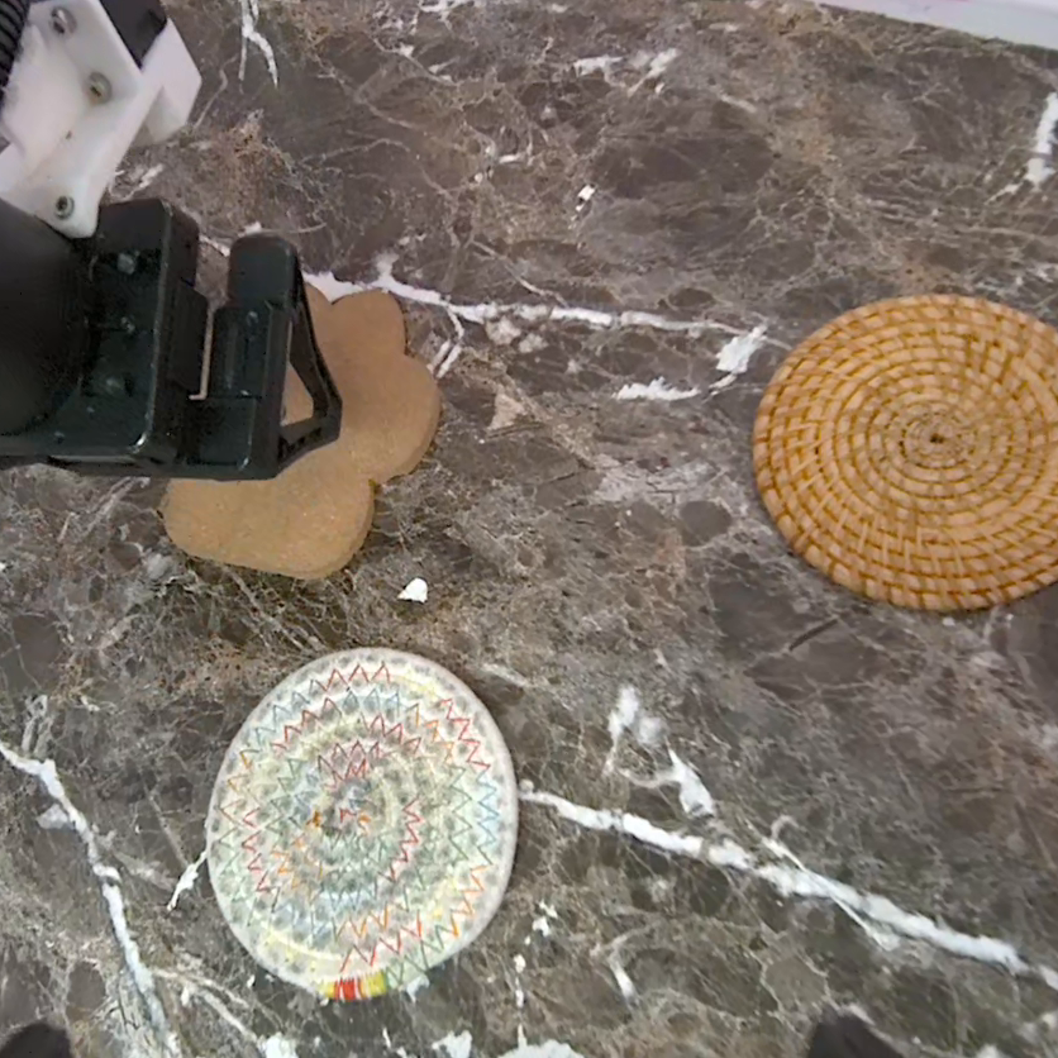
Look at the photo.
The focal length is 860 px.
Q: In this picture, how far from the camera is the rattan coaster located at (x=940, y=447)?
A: 27.2 cm
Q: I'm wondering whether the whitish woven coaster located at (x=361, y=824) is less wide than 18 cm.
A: yes
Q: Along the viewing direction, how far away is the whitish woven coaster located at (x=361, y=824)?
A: 28.0 cm
